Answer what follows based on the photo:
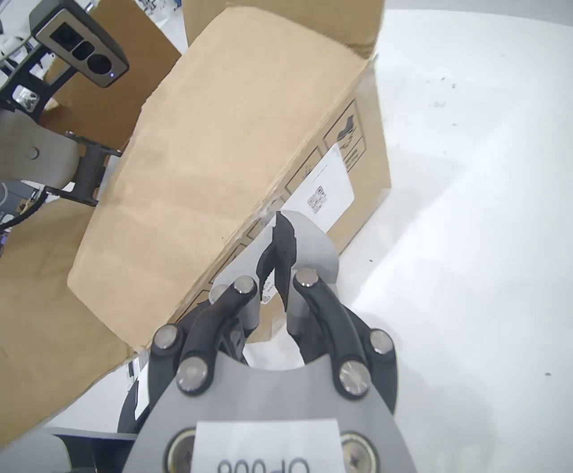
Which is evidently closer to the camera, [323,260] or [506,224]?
[323,260]

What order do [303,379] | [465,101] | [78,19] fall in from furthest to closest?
[465,101]
[78,19]
[303,379]

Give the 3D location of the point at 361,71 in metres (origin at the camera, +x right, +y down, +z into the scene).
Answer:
(0.047, -0.090, 0.118)

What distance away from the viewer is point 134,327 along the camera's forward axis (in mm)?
144

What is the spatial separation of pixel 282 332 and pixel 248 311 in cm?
19.3

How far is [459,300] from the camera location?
183 mm

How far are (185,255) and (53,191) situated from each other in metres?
0.115

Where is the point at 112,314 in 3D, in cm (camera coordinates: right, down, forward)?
(-12.2, 6.2, 15.1)

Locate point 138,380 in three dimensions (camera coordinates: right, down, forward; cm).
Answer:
(-48.4, 52.3, 70.3)

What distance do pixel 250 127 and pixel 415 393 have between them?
251 millimetres

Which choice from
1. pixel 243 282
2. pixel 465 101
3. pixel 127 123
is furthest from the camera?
pixel 127 123

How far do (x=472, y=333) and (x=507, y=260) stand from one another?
0.072m

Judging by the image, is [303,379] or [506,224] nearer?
[303,379]

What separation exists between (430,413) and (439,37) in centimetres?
47.4

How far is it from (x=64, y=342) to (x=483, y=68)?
20.19 inches

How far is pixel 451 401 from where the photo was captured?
0.527 feet

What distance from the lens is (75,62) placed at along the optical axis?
14.8 cm

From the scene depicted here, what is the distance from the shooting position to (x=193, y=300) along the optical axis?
0.134m

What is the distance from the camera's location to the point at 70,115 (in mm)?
266

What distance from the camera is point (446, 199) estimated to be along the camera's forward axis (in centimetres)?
21.6

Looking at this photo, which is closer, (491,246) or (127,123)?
(491,246)

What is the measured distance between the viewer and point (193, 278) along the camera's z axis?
0.435 ft

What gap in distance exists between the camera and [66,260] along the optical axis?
0.190m
